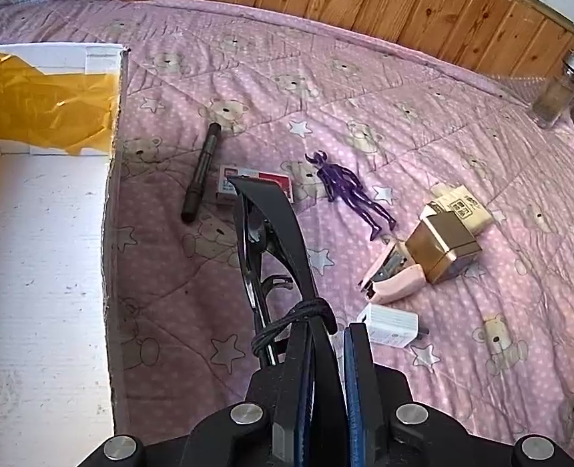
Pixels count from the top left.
Q1. Which is further off, the point at (430,88) or the point at (175,153)?
[a] the point at (175,153) [b] the point at (430,88)
A1. [b]

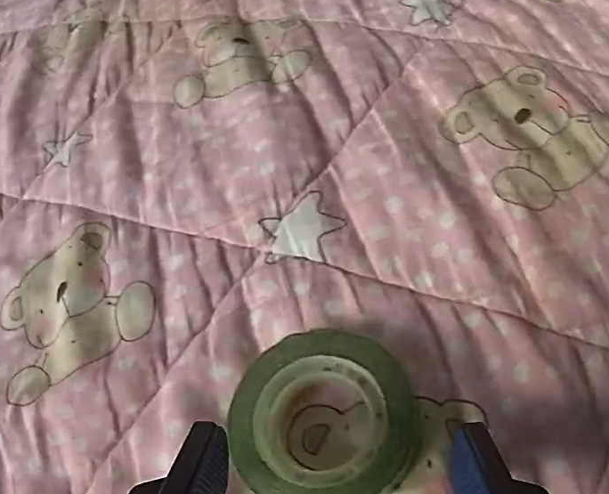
Q2. Which is further off, the point at (320,24) or the point at (556,466)?
[a] the point at (556,466) [b] the point at (320,24)
A2. [b]

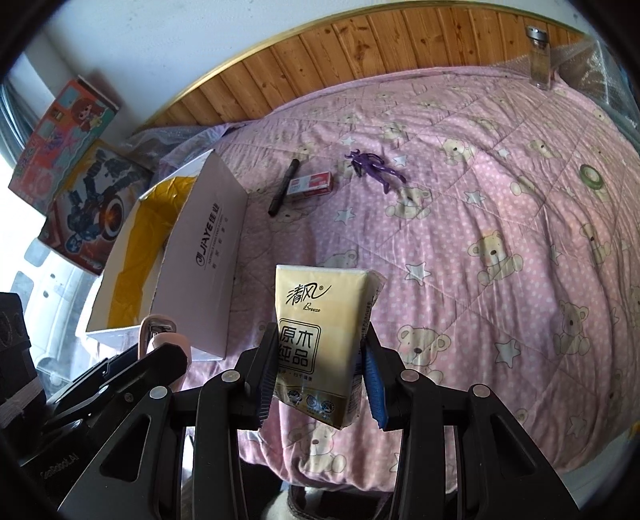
Q3. Which is further off, the point at (469,128) or the point at (418,123)?
[a] the point at (418,123) [b] the point at (469,128)
A3. [a]

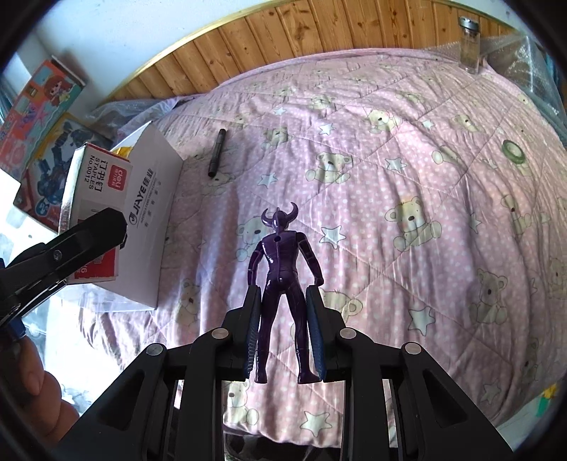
Q4. Which is further off, the point at (299,181) or the point at (371,310)?
[a] the point at (299,181) [b] the point at (371,310)
A4. [a]

